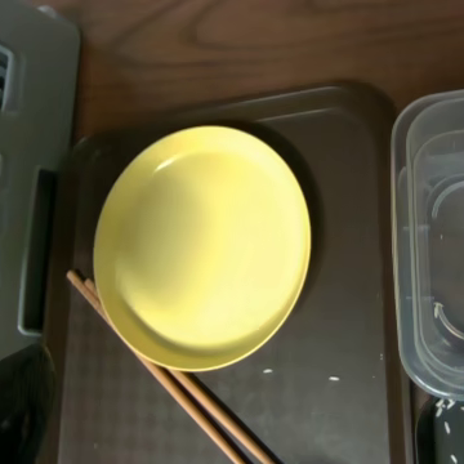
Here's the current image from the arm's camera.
the yellow plate at pixel (203, 249) depth along approach from fingertips (m):
0.223
lateral and vertical gripper move to the brown tray at pixel (324, 420) (m; count left and up as positive):
(-0.045, -0.160)
the yellow plate at pixel (203, 249) side relative to gripper (left/right):
left
the brown tray at pixel (324, 420) ahead of fingertips along the gripper's axis (m):
0.129
